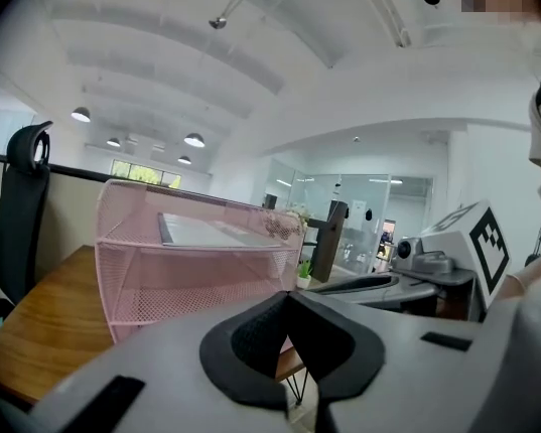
Comparing the surface at (350, 117) and the surface at (165, 128), the more distant object is the surface at (165, 128).
In this image, the depth of the surface at (218, 132) is roughly 4.7 meters.
Comparing the surface at (317, 142) with the surface at (198, 109), the nearer to the camera is the surface at (317, 142).
The z-distance from the camera to the surface at (248, 109) is 3.5 meters.
The camera is separated from the surface at (260, 112) by 3.4 meters.
